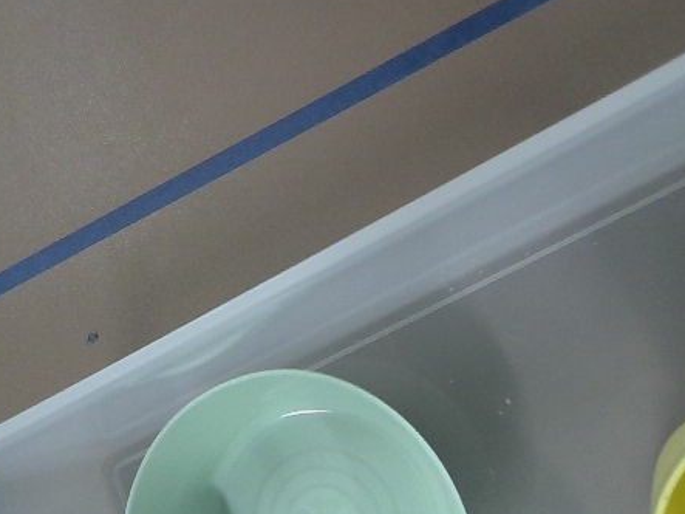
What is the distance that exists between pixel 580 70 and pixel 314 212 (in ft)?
0.37

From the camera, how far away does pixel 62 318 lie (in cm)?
31.5

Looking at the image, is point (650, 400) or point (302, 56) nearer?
point (650, 400)

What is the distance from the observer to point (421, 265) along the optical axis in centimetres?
27.4

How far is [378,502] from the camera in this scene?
261mm

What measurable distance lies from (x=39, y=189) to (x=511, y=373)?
0.22 m

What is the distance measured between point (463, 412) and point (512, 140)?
0.10 meters

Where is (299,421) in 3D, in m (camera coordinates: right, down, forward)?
(-0.016, 0.060, 0.266)

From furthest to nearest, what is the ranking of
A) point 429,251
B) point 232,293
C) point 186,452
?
point 232,293 > point 429,251 > point 186,452

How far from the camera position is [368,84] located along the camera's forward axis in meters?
0.29

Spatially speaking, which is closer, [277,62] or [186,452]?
[186,452]

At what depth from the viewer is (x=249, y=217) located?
29.6 cm

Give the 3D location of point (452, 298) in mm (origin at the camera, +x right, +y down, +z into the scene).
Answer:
(41, 15, 270)

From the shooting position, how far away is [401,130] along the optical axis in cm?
28.2

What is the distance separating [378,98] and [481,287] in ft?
0.28

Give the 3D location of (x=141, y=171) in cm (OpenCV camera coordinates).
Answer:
(-8.8, -3.8, 31.1)

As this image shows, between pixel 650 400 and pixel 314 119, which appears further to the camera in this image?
pixel 314 119

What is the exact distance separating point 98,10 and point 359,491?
0.788 ft

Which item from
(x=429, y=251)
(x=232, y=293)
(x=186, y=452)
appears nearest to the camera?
(x=186, y=452)

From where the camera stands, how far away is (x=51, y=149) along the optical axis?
12.80 inches

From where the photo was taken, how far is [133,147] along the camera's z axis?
313 millimetres

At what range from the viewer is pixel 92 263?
12.35 inches

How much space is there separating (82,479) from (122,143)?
0.480ft
